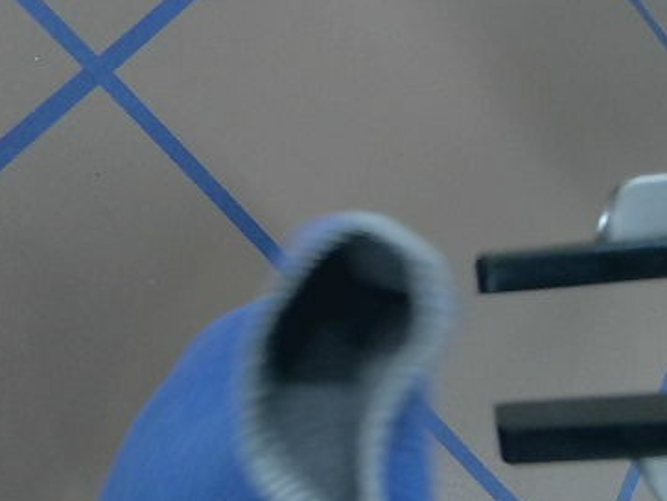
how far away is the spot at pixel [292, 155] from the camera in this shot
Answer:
45.4 centimeters
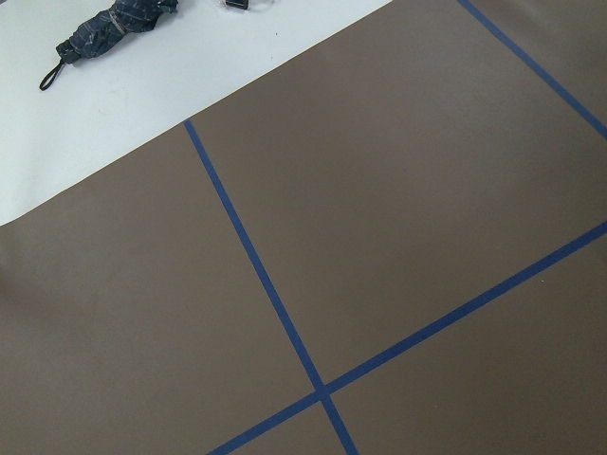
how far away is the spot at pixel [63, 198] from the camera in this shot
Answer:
60.1 centimeters
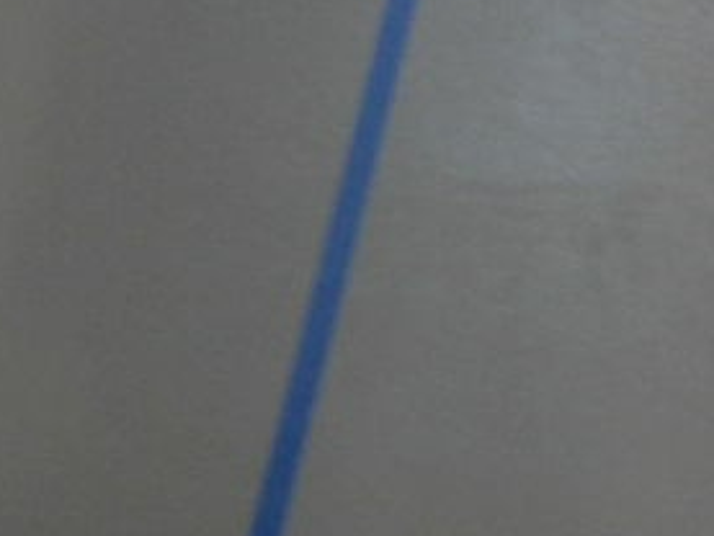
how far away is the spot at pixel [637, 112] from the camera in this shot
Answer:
40.9 centimeters
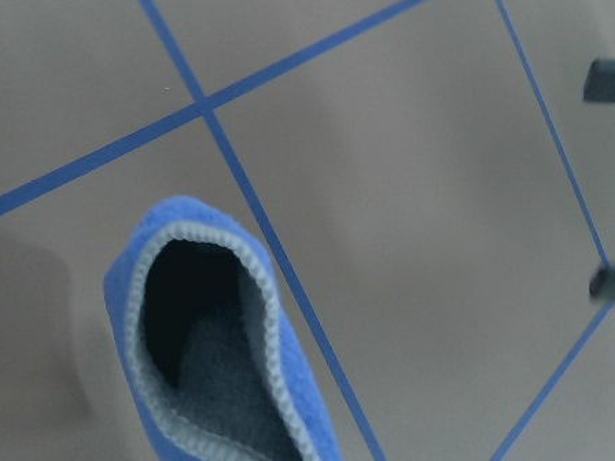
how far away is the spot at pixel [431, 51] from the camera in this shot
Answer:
59.3 centimeters
